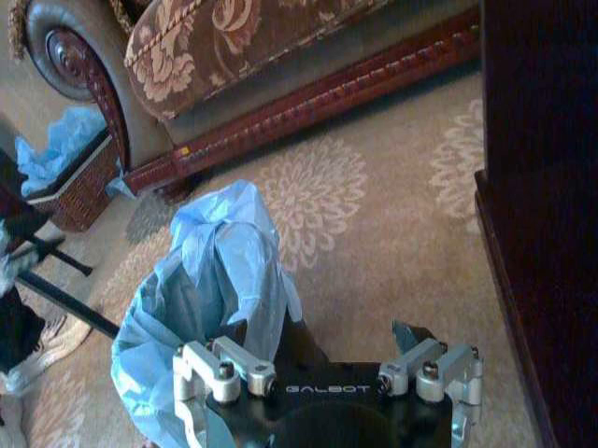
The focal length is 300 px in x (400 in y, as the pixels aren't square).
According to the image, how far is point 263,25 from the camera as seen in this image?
0.711 meters

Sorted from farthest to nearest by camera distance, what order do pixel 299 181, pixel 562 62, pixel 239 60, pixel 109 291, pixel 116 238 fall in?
pixel 116 238
pixel 109 291
pixel 299 181
pixel 239 60
pixel 562 62

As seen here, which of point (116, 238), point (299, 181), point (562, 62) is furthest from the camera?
point (116, 238)

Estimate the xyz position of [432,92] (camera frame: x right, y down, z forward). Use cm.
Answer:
(37.2, -29.4, 86.5)

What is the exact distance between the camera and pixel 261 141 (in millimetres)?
969

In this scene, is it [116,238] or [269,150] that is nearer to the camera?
[269,150]

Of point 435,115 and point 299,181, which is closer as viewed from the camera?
point 435,115

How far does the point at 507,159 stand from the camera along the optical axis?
493mm

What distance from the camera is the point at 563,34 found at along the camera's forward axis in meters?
0.395

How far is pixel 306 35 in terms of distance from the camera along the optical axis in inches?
27.61

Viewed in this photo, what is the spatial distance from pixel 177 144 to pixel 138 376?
0.816m

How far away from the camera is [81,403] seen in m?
0.757

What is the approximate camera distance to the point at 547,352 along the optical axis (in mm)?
358

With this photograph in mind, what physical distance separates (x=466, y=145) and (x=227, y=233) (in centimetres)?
58.3

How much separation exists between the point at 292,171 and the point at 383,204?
345mm

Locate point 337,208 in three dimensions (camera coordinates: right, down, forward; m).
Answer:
(0.091, -0.041, 0.773)

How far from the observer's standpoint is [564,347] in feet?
1.161

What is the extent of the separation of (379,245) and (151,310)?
17.41 inches

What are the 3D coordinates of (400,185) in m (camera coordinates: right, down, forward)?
(0.234, -0.080, 0.724)

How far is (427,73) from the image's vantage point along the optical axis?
0.776 m

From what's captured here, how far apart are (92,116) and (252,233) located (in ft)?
4.990

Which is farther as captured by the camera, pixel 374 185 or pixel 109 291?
pixel 109 291

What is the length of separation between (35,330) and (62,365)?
105mm
